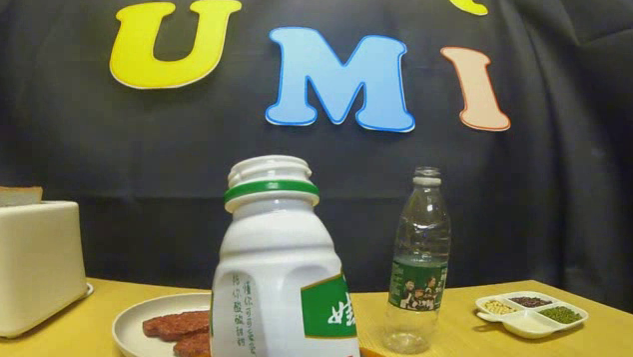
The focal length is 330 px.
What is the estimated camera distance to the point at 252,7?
0.685 m

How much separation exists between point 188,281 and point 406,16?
0.923 m

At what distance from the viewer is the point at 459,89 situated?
2.535 ft

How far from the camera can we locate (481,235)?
73.0cm

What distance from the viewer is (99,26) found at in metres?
0.589

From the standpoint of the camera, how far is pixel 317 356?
0.291 ft

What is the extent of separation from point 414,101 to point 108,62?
71.0cm

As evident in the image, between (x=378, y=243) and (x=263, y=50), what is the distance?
54.5cm

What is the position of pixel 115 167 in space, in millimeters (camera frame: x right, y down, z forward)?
(-405, -40, 577)

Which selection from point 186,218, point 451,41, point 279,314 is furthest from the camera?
point 451,41

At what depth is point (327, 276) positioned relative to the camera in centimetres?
10.4

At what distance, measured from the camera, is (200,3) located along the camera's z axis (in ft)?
2.162

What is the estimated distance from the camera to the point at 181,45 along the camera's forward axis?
0.637 metres

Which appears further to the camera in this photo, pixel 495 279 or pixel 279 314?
pixel 495 279

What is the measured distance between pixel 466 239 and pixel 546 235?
0.287m

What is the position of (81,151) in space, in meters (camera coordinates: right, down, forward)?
(-0.488, -0.086, 0.561)

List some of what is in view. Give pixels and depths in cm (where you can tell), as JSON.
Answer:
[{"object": "white bottle", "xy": [287, 354], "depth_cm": 8.6}, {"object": "cream toaster", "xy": [14, 265]}, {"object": "clear water bottle", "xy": [416, 263]}]
